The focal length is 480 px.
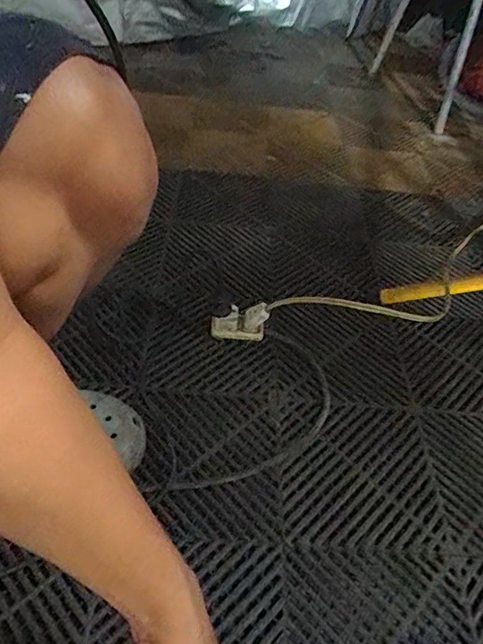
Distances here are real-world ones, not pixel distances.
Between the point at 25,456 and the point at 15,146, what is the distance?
0.556 ft

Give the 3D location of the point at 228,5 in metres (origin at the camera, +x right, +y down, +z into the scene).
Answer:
(-0.042, -1.044, 1.581)

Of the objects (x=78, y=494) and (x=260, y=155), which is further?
(x=260, y=155)

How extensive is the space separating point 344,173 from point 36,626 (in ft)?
3.435

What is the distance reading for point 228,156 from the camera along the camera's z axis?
118.0 centimetres

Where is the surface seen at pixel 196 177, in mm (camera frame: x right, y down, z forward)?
(-101, -325, 1075)

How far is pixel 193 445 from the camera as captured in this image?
621 mm

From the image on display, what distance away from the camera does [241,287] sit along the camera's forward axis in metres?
0.847

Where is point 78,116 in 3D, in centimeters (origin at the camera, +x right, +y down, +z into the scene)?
(-8.6, -10.8, 25.3)

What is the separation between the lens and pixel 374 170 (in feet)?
3.855

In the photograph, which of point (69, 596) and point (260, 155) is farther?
point (260, 155)

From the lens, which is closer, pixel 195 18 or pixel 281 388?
pixel 281 388

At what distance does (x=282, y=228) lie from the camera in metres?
0.971

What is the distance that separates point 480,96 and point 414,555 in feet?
4.413

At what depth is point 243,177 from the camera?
1.119 meters

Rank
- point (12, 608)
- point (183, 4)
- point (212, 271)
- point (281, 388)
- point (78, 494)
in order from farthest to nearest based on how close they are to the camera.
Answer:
1. point (183, 4)
2. point (212, 271)
3. point (281, 388)
4. point (12, 608)
5. point (78, 494)

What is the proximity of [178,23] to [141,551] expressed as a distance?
1.718m

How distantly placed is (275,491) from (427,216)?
27.70 inches

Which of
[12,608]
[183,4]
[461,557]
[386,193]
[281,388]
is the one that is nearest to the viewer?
[12,608]

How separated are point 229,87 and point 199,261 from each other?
1.063 m

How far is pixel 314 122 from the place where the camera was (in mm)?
1307

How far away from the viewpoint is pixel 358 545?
0.553 m

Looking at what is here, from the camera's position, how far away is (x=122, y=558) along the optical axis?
0.315 m
